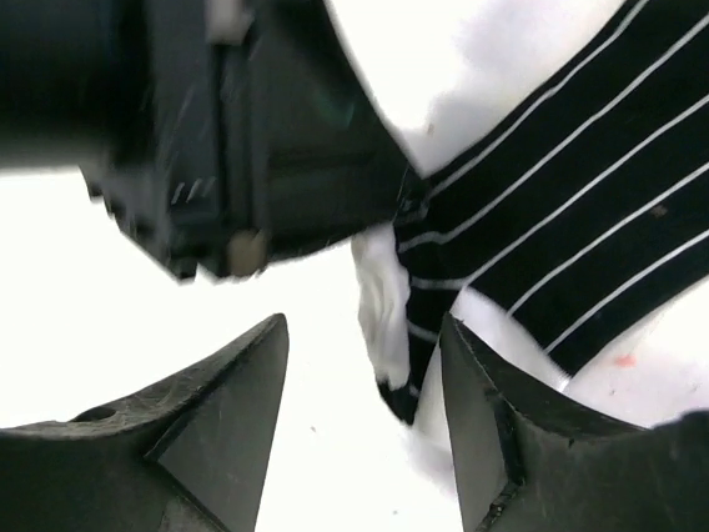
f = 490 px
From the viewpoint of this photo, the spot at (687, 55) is 5.6 inches away.
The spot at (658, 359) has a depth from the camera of 5.7 inches.
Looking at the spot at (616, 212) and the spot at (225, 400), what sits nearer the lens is the spot at (225, 400).
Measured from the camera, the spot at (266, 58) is 4.4 inches away.
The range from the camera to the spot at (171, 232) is 3.6 inches.
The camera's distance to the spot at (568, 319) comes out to 6.0 inches.
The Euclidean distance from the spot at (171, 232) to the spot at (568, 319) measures 4.7 inches.
